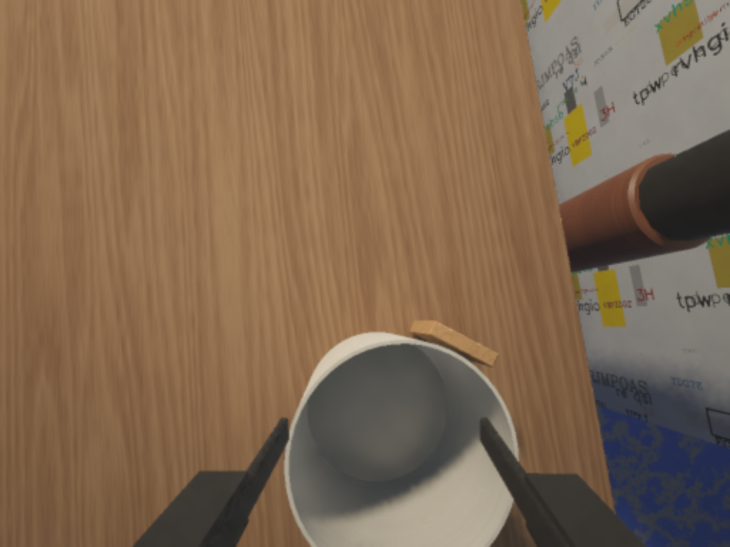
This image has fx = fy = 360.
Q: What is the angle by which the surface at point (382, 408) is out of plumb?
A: 90°
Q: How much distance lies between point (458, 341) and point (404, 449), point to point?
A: 4.3 inches
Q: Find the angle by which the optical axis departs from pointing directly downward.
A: 9°
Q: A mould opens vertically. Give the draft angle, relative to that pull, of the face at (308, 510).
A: 0°
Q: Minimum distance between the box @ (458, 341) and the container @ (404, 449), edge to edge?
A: 0.3 inches
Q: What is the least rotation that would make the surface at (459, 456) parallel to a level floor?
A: 90°
